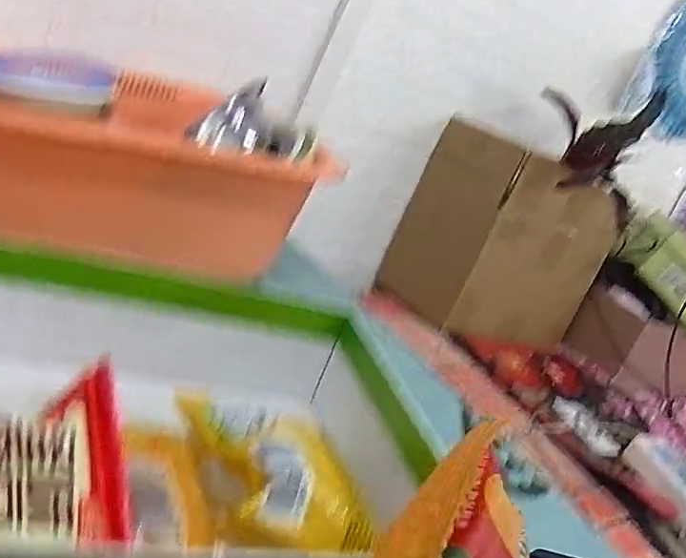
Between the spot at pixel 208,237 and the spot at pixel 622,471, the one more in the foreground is the spot at pixel 208,237.
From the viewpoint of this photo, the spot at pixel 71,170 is 0.427 meters away.
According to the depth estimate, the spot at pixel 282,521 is 0.270 meters from the camera.
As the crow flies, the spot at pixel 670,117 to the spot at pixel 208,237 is 0.921 meters.
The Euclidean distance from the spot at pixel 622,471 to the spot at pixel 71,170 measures 0.625 meters.
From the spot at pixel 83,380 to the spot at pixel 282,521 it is 0.096 meters.
